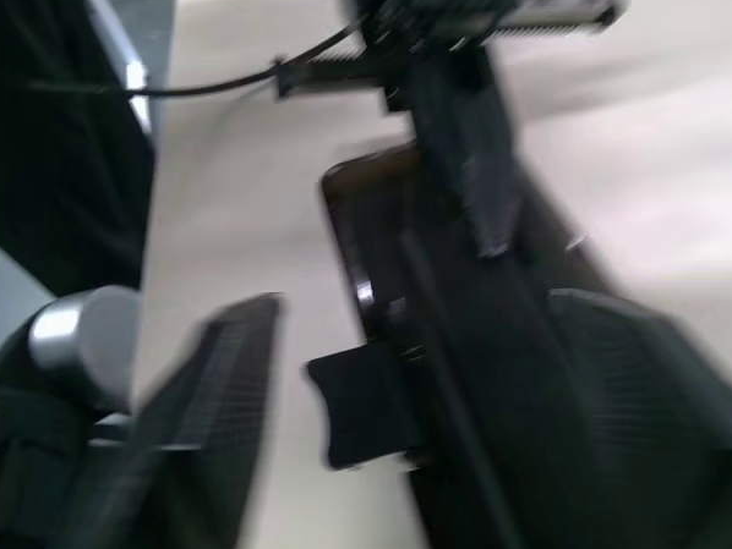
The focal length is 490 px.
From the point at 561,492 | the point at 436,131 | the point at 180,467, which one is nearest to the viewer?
the point at 180,467

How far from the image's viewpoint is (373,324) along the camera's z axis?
0.154 metres

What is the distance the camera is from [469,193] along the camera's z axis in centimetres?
15.7

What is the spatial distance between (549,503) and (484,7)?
0.146 m

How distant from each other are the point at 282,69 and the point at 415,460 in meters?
0.137

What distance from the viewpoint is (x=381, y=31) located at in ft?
0.565

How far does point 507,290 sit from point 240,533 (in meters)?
0.113

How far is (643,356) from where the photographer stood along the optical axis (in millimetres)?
76

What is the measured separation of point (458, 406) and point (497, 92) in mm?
109

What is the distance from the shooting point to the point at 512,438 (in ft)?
0.418

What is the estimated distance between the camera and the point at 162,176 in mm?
262

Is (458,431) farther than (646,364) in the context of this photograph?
Yes

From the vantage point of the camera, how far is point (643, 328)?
7.8 centimetres

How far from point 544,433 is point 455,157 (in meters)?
0.088

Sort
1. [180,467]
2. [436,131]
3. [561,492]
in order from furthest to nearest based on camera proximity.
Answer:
[436,131], [561,492], [180,467]

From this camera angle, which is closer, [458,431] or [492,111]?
[458,431]

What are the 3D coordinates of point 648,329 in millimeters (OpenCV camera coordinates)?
(45, 9, 77)

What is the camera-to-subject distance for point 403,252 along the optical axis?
0.573ft

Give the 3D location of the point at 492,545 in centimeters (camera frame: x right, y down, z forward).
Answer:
(3.0, 6.5, 11.5)

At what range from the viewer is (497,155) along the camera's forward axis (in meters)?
0.164

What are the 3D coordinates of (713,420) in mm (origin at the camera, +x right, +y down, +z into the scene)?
(46, 19, 65)

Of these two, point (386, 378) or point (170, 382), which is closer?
point (170, 382)

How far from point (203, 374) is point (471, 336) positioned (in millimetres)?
94
